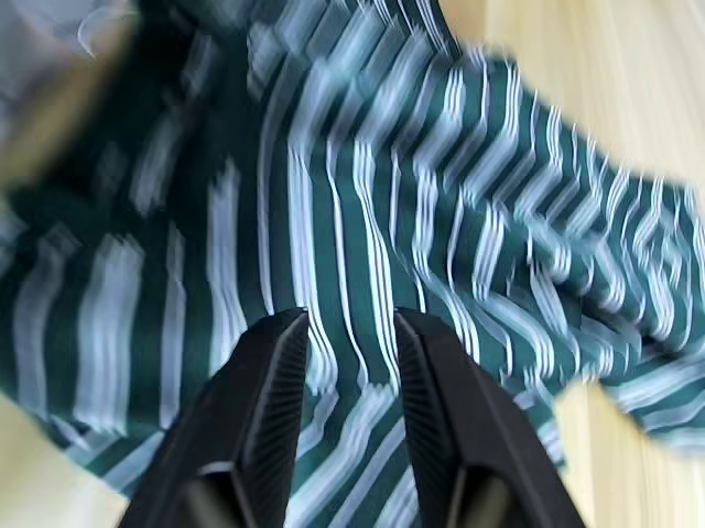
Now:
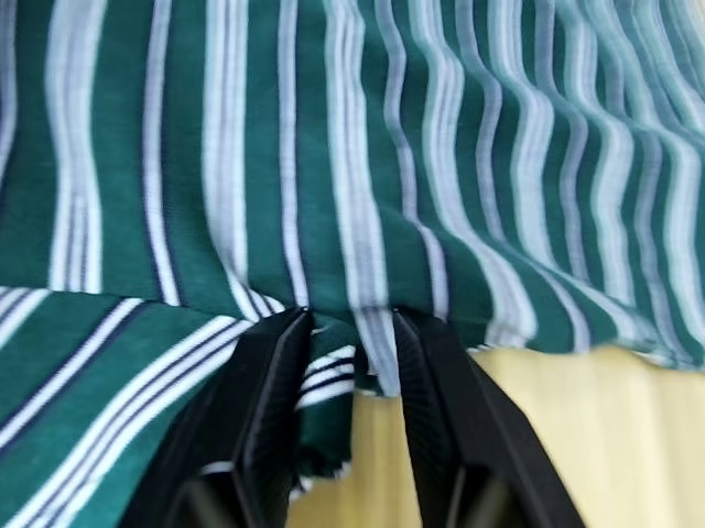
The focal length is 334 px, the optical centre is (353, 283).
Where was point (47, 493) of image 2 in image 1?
out of view
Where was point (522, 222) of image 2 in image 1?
hidden
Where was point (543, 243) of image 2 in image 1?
hidden
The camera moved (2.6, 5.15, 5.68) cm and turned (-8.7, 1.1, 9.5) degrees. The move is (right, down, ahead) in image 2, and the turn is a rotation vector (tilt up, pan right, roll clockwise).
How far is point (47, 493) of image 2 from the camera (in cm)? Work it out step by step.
In image 1: out of view, so can't triangulate
Depth by eye ≈ 7.6 cm
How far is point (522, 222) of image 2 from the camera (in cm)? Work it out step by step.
In image 1: hidden, so can't triangulate
Depth by eye ≈ 12.0 cm
